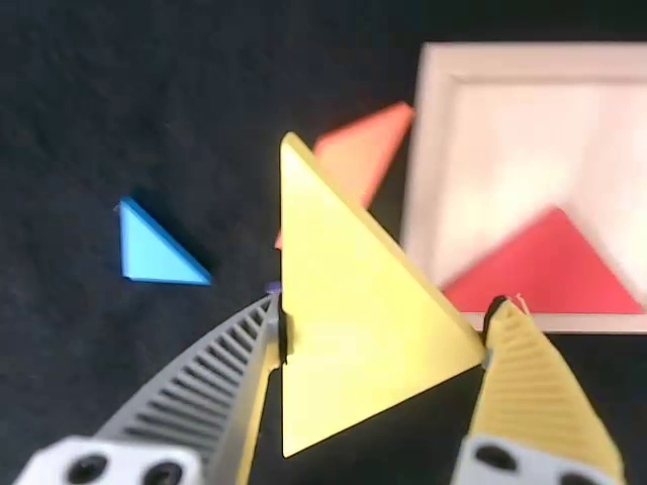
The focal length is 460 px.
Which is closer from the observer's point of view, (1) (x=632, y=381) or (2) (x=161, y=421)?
(2) (x=161, y=421)

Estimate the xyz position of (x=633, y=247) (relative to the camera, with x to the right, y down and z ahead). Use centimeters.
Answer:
(13.0, 0.4, 18.7)

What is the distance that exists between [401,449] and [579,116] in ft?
0.601

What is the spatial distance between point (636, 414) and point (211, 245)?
0.228 meters

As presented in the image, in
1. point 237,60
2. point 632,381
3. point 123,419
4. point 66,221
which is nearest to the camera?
point 123,419

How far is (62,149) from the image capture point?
174 millimetres

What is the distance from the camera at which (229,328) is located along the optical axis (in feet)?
0.362

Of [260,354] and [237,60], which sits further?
[237,60]

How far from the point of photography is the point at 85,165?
0.177 m

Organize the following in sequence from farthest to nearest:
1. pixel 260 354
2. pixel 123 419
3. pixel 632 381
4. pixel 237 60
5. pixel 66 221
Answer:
pixel 632 381, pixel 66 221, pixel 237 60, pixel 260 354, pixel 123 419

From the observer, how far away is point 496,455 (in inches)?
2.93

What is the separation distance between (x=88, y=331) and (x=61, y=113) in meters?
0.100

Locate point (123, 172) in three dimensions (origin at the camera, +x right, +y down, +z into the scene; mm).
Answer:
(-73, -25, 178)

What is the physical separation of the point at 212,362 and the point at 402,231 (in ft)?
0.358

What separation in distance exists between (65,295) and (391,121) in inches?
6.22

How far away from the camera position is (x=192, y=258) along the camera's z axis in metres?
0.195

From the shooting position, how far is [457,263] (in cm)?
19.1

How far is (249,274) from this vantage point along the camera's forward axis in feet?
0.650

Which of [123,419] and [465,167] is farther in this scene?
[465,167]

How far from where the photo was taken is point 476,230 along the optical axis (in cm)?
18.5

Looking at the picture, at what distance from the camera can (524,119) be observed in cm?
16.4

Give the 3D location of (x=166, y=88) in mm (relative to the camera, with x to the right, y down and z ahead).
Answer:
(-52, -53, 163)

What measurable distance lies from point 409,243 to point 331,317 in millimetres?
79
